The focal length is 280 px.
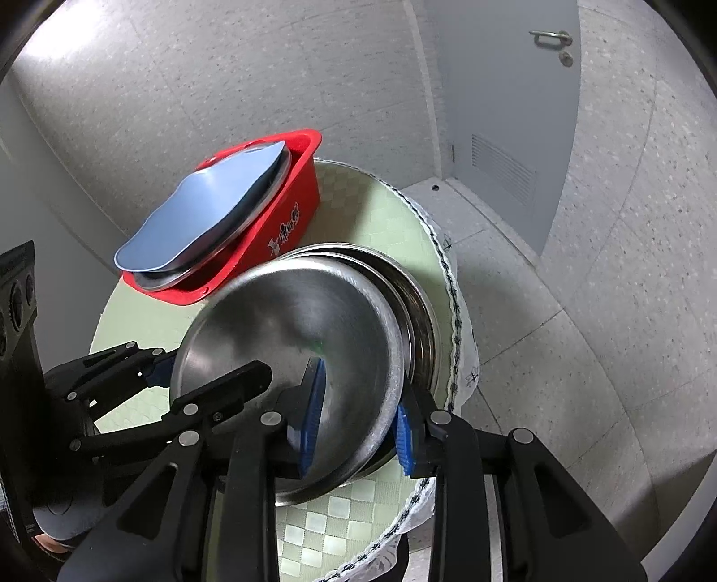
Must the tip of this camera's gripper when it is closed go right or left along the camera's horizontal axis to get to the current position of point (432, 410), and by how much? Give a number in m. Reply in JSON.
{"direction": "right", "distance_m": 0.025}

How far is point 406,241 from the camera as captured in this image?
24.3 centimetres

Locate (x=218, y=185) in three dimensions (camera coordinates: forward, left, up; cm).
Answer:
(28.2, 15.9, 12.8)

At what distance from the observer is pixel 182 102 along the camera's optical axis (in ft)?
2.717

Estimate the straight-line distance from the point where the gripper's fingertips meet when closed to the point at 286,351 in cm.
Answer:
4.4

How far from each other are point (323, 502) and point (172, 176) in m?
1.465

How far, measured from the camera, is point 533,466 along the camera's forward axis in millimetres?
49

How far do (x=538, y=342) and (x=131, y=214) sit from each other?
2.075 meters

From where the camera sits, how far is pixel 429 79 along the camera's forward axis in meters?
1.083

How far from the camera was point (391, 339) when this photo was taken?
10.4 cm

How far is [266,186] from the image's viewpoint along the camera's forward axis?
8.01 inches

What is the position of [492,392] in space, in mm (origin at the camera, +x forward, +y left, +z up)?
(933, -542, -383)

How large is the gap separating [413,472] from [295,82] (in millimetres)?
1394

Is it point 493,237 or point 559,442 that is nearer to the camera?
point 559,442

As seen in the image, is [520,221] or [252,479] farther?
[520,221]

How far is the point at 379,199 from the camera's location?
0.282 meters

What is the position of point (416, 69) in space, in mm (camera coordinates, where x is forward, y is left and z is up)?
(1060, -331, 1171)

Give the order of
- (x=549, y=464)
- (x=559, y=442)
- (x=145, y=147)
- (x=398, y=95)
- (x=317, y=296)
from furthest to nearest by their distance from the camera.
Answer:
(x=398, y=95), (x=145, y=147), (x=559, y=442), (x=317, y=296), (x=549, y=464)

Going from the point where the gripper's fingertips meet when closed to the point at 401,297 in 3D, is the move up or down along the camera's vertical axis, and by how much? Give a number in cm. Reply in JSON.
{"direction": "up", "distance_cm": 3.5}

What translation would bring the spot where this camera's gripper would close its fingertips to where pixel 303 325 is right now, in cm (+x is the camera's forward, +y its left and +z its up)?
(1.9, 2.8, 2.0)

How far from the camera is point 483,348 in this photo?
1.038m

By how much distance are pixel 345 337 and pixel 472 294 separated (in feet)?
3.855

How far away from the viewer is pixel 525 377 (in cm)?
91.5

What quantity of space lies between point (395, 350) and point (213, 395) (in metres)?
0.080

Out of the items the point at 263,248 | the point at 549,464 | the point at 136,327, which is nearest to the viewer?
the point at 549,464

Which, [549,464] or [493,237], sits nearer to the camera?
[549,464]

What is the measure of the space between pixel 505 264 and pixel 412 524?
51.30 inches
